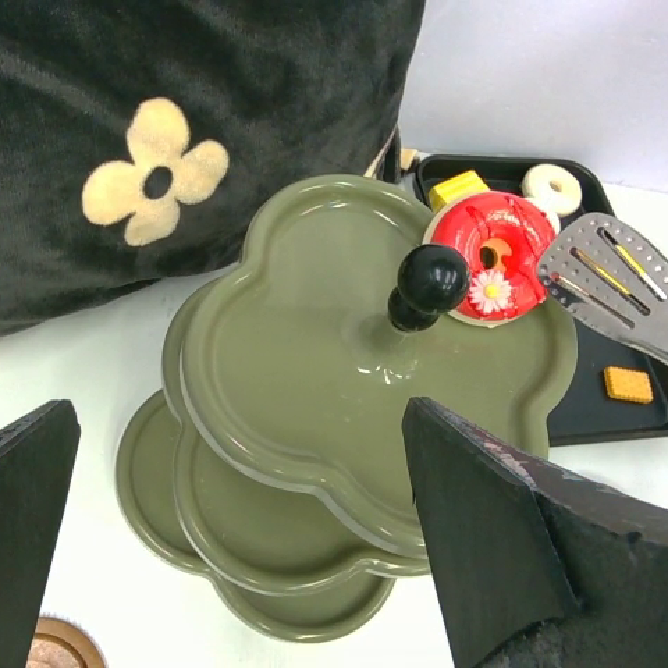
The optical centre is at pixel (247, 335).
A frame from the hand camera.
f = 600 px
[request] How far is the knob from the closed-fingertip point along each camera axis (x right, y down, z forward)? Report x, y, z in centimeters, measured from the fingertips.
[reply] (7.4, -3.6, 9.2)
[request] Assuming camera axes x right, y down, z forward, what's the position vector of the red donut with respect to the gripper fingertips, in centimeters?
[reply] (12.3, -7.3, 15.0)
